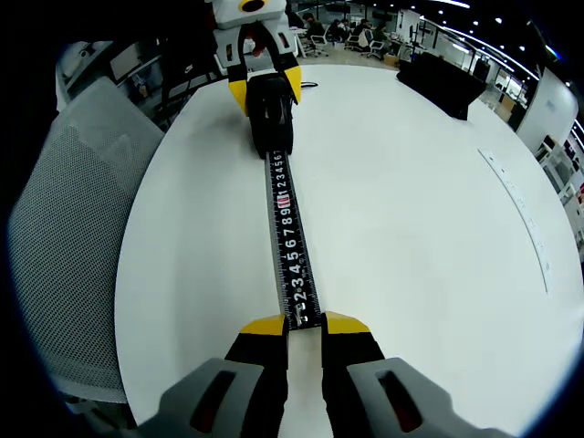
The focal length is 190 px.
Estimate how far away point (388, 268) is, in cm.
14.0
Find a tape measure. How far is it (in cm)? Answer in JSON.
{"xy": [297, 289], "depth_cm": 12.6}
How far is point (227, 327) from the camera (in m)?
0.12
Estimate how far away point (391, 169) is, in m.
0.19
